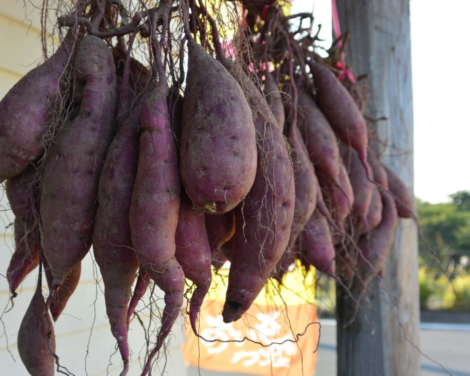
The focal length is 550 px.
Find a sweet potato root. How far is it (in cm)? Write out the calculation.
Pixel: (117, 226)
Edge pixels: (125, 366), (141, 100)
Apparent size = sqrt((141 - 125)^2 + (366 - 100)^2) = 266 px
True size ≈ 22.0 cm
Depth = focal length * true size / apparent size = 550 * 22.0 / 266 = 45.5 cm
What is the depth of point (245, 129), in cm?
43.9
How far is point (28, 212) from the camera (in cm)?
49.0
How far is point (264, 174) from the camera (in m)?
0.471
